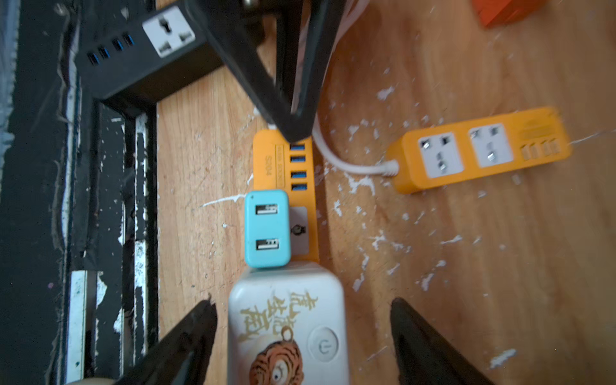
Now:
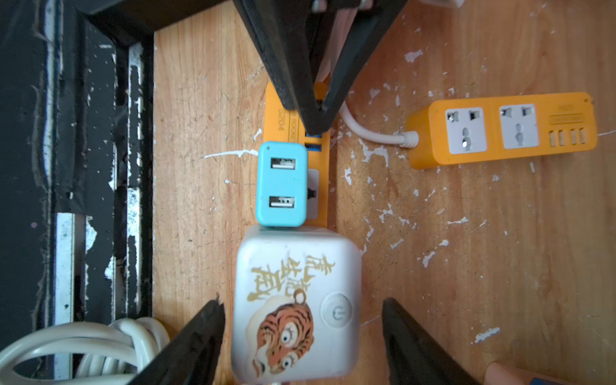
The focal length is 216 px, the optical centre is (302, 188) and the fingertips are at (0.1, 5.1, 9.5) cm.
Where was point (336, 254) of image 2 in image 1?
[318, 289]
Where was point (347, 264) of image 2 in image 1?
[330, 297]
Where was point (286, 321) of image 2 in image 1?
[275, 359]
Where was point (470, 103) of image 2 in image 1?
[440, 129]
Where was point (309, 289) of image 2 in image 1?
[295, 325]
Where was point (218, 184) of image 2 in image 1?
[216, 229]
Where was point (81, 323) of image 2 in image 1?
[91, 379]
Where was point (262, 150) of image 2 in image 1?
[248, 199]
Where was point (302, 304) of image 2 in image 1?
[290, 340]
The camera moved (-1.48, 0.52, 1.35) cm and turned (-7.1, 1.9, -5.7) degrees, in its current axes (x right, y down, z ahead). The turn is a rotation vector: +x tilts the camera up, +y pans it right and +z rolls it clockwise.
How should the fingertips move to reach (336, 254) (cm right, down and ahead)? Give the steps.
Match in image 1: (318, 289)
Lens distortion: small
With the camera's turn undone = (318, 289) rotated by (7.1, -1.9, 5.7) degrees = (302, 259)
Shift in x = 302 − 336 = -34 px
Pixels from centre = 302 − 302 = 0 px
Depth = (focal length × move right − pixels from centre × move ahead) ÷ shift = (216 × (-1.48) − 0 × 1.35) ÷ (-34) = (-319.68 − 0) ÷ (-34) = -319.68 ÷ (-34) = 9.4 cm
Right of the camera ≈ 1.5 cm
Down from the camera ≈ 2.7 cm
Offset = (right, down, depth) − fingertips = (1.5, 2.7, 9.4) − (0.1, 5.1, 9.5) = (1.4, -2.4, -0.1) cm
Between the fingers? no
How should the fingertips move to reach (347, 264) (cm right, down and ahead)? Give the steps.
Match in image 1: (330, 297)
Lens distortion: small
With the camera's turn undone = (330, 297) rotated by (7.1, -1.9, 5.7) degrees = (312, 267)
Shift in x = 312 − 347 = -35 px
Pixels from centre = 312 − 302 = 10 px
Depth = (focal length × move right − pixels from centre × move ahead) ÷ shift = (216 × (-1.48) − 10 × 1.35) ÷ (-35) = (-319.68 − 13.5) ÷ (-35) = -333.18 ÷ (-35) = 9.5 cm
Right of the camera ≈ 2.0 cm
Down from the camera ≈ 3.1 cm
Offset = (right, down, depth) − fingertips = (2.0, 3.1, 9.5) − (0.1, 5.1, 9.5) = (1.9, -2.0, 0.0) cm
Between the fingers? maybe
